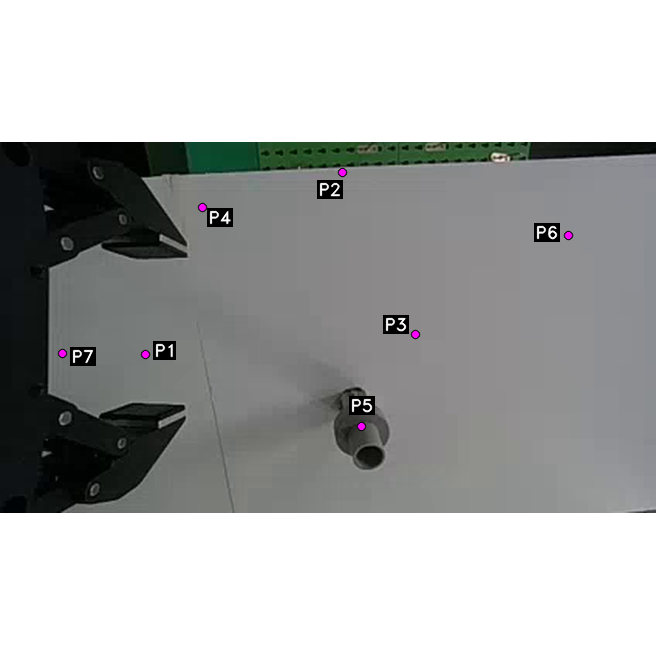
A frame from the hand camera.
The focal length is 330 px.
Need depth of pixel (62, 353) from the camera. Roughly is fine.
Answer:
around 422mm
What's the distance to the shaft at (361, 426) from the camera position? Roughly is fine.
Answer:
around 392mm
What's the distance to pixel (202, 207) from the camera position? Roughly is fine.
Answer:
around 383mm
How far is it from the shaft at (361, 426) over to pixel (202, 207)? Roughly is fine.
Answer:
around 315mm
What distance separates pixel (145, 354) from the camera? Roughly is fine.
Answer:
around 432mm
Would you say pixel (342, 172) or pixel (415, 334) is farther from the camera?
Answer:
pixel (415, 334)
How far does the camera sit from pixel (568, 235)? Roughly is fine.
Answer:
around 434mm
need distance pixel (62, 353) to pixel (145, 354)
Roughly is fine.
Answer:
around 101mm
